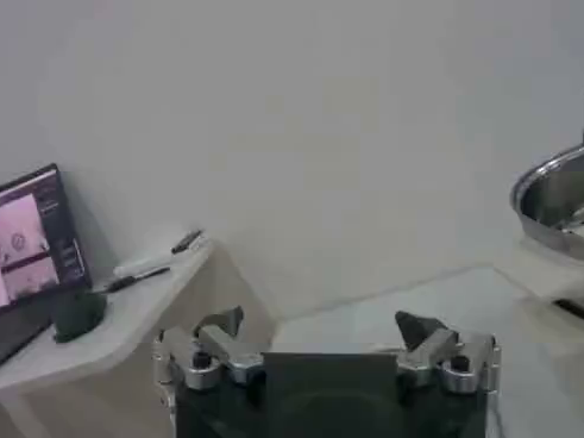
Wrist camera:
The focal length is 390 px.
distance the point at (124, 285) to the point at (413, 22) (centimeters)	64.5
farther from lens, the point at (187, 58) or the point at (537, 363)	point at (187, 58)
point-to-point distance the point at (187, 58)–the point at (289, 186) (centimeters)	28.5
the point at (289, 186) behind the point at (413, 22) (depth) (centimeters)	12.2
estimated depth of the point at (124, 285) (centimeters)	69.5
